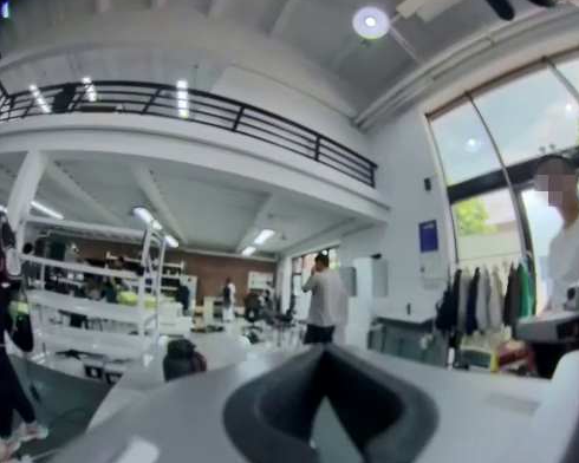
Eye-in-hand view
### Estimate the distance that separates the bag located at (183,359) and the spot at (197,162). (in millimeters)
about 1923 mm

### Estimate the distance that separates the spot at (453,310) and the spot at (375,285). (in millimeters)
about 1230 mm

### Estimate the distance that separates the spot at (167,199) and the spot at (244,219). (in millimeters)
about 1648 mm

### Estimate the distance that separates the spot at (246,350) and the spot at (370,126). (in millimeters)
about 5697 mm

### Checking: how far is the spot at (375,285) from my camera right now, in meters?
about 2.491 m

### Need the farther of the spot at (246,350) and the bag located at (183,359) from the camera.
the spot at (246,350)

